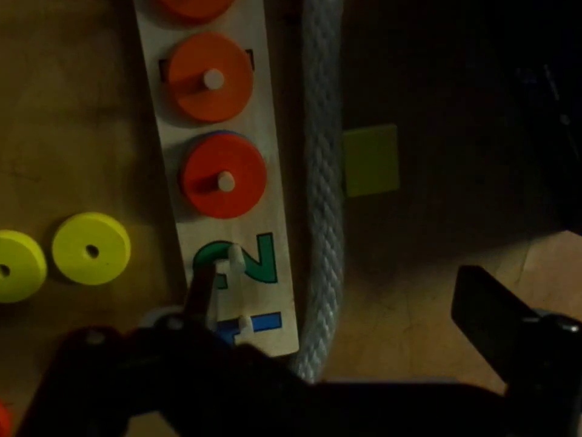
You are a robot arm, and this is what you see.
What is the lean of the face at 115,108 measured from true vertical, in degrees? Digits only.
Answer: 90
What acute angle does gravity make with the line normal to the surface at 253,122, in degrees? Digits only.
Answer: 1
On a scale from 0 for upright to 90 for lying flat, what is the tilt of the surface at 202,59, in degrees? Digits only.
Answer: 90
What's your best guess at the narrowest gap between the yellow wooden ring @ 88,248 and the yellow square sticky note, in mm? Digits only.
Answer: 108
